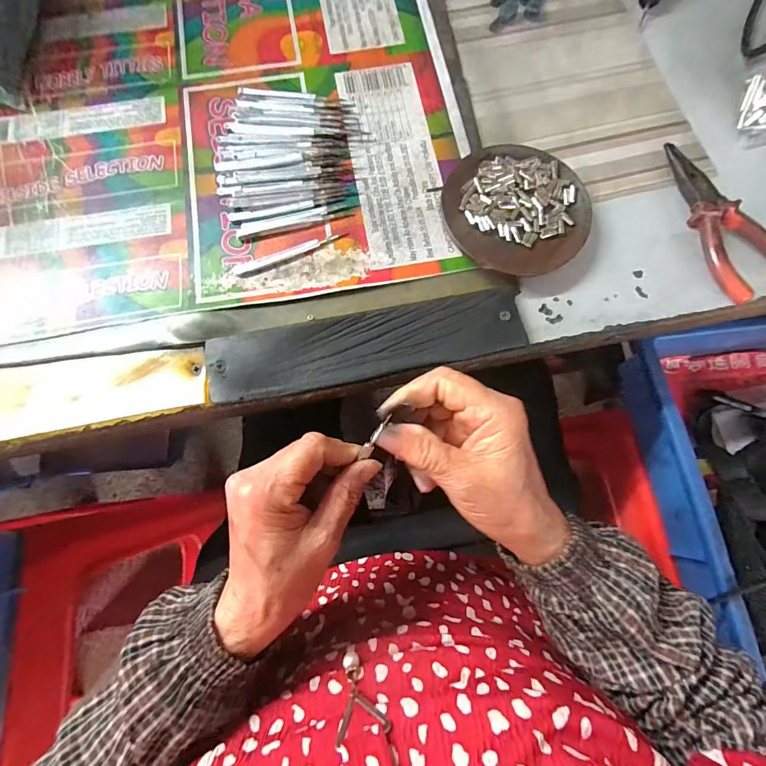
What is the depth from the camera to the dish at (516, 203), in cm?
31.0
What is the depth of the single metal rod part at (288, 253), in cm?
30.6
